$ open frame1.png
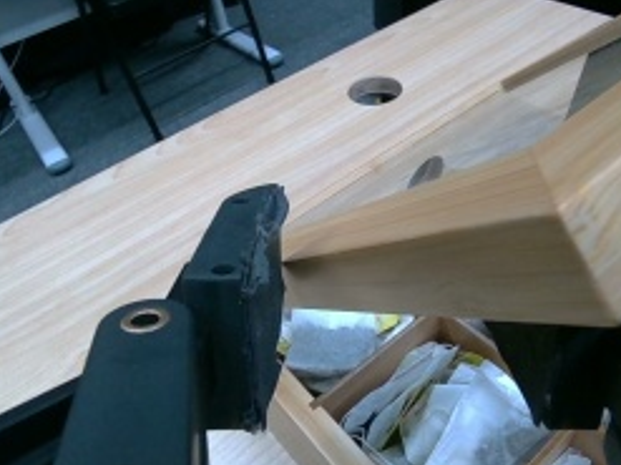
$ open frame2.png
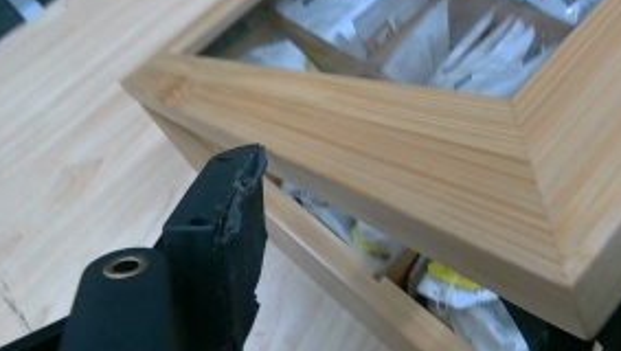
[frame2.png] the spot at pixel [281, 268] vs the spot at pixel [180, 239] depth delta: 0.6 feet
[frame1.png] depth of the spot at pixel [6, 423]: 0.2 feet
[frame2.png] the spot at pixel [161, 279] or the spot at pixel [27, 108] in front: the spot at pixel [161, 279]
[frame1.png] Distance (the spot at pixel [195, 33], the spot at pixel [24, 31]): 2.1 feet
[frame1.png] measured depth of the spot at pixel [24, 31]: 5.9 feet
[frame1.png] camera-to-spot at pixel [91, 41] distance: 6.8 feet
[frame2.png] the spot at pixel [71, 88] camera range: 1.2 feet
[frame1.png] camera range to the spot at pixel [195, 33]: 7.4 feet
